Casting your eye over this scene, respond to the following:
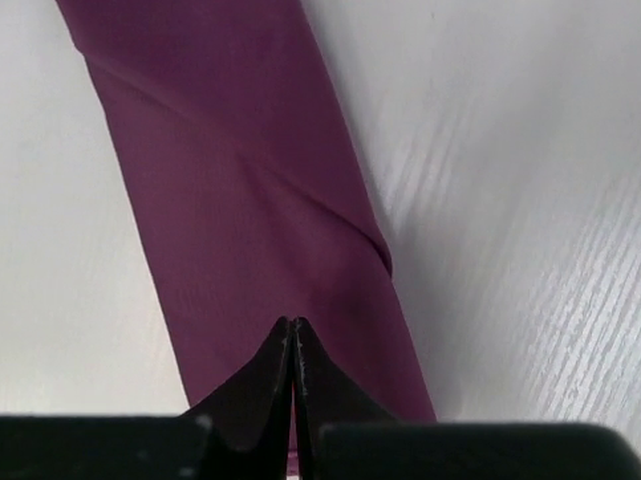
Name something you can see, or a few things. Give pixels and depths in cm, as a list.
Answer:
- cloth (231, 175): 18.4 cm

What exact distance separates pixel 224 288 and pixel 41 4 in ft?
0.444

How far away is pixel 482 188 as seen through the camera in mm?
164

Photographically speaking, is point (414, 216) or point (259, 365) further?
point (414, 216)

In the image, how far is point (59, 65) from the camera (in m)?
0.206

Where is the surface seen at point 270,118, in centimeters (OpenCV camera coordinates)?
(-1.7, -4.1, 17.6)

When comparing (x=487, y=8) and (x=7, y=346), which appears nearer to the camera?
(x=487, y=8)

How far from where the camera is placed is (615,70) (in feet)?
0.492

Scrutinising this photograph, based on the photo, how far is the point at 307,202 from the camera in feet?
0.579

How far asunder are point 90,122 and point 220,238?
0.240 ft

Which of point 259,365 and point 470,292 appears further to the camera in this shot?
point 470,292

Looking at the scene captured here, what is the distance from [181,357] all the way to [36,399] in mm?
87

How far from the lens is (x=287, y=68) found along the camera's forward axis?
0.569 ft

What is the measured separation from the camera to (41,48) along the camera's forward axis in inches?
8.16

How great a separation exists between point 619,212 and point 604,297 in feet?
0.083

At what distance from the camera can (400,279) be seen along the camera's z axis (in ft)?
0.573

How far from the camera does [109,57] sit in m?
0.190

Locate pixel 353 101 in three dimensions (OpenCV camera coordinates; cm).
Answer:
(1.1, -4.5, 17.3)
